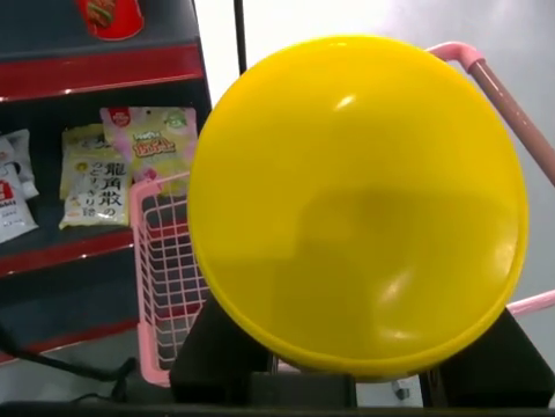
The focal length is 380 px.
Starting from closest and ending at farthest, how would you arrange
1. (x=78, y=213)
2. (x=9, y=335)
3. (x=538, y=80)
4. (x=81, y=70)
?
(x=81, y=70), (x=78, y=213), (x=9, y=335), (x=538, y=80)

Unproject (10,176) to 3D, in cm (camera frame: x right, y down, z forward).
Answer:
(-52.9, -6.3, 80.7)

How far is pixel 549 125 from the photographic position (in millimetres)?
1843

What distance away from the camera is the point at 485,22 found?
207.8 centimetres

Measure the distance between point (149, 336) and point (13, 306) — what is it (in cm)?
85.1

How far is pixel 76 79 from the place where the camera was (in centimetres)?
47.7

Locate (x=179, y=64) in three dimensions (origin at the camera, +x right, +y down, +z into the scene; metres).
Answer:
(-0.122, -0.183, 0.496)

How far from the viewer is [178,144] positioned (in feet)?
2.45

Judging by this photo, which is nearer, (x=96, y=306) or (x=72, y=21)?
(x=72, y=21)

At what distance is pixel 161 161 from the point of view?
773 millimetres

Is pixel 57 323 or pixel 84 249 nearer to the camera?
pixel 84 249

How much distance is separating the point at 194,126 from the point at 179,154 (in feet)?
0.23

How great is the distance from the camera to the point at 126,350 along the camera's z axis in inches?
45.51

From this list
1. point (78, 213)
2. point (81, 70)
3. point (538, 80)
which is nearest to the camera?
point (81, 70)

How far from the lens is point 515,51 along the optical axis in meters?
2.05

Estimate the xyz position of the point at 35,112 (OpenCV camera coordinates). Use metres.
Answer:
(-0.519, -0.206, 0.868)

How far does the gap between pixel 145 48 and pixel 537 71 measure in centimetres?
228.7

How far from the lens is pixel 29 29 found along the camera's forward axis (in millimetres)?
482

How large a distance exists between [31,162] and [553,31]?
2.67 meters

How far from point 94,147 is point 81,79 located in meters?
0.43

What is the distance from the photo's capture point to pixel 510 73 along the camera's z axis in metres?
1.99

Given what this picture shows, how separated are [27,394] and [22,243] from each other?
56.6cm
